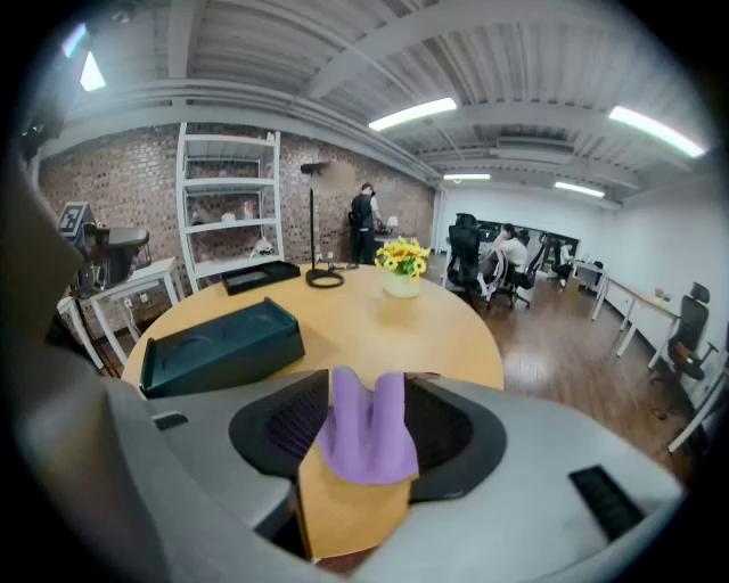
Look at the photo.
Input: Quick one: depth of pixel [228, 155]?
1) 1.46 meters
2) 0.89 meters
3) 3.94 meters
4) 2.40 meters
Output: 1
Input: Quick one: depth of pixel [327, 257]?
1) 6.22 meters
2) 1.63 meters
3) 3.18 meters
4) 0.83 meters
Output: 3
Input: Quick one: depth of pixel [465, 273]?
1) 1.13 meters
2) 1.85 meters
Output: 2
